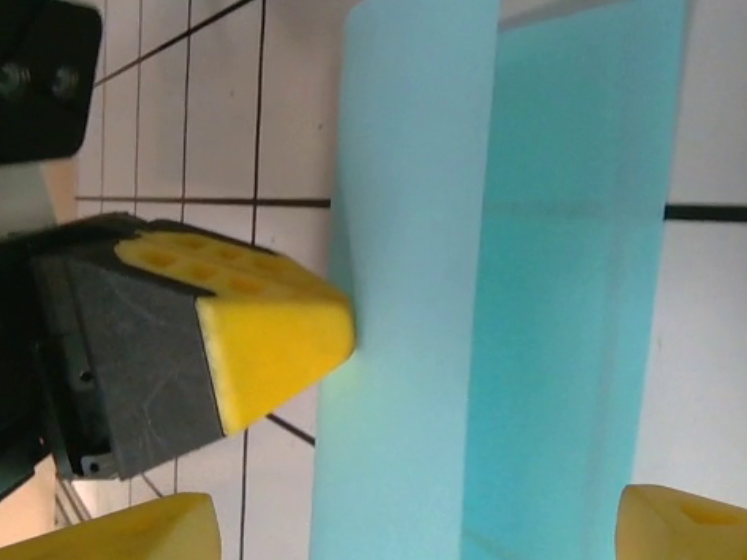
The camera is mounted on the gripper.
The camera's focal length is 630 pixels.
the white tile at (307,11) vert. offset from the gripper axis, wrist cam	up: 2.4 inches
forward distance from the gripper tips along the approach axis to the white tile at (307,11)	8.7 inches
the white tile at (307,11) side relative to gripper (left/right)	left
